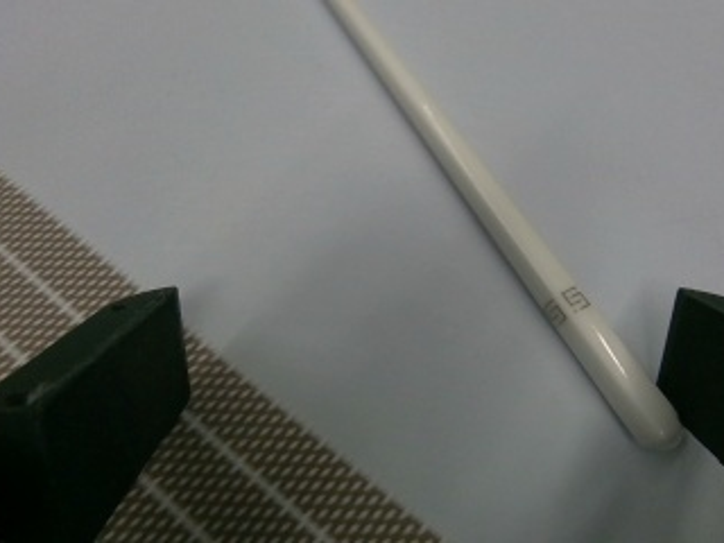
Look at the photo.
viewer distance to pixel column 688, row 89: 13.0 cm.
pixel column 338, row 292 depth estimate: 10.9 cm.
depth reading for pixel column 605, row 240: 11.2 cm.
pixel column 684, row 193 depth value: 11.6 cm.
